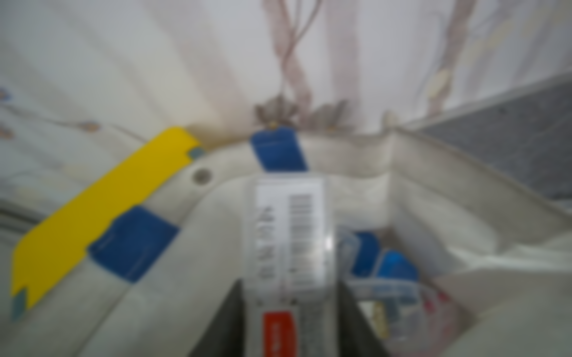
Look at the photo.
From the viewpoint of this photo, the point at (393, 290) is 15.3 cm away.
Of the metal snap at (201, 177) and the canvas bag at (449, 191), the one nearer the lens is the canvas bag.
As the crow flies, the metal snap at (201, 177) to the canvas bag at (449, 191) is 16.7 cm.
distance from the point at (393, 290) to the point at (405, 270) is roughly 3.8 cm
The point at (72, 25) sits 20.7 cm from the camera.
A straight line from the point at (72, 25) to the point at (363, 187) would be 32.3 cm long.
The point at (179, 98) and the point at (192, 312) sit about 25.4 cm from each other.
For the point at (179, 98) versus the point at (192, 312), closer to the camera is the point at (192, 312).
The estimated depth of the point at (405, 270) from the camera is 18.2 cm.
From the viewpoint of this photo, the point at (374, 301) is 15.2 cm away.
